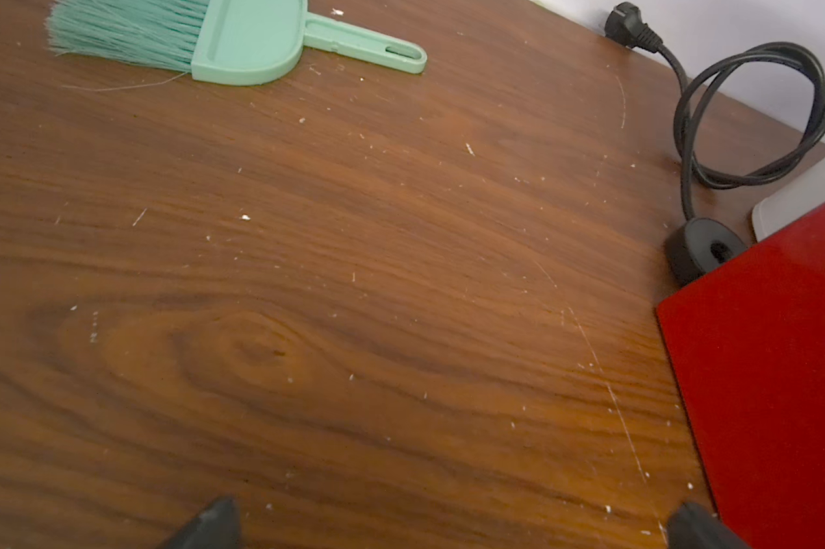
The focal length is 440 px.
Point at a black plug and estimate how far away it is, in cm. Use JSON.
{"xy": [627, 30], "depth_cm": 42.2}
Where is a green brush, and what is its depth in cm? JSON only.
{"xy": [182, 1], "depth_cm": 25.3}
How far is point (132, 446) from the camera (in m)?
0.149
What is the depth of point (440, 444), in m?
0.185
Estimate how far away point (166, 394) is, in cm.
16.0
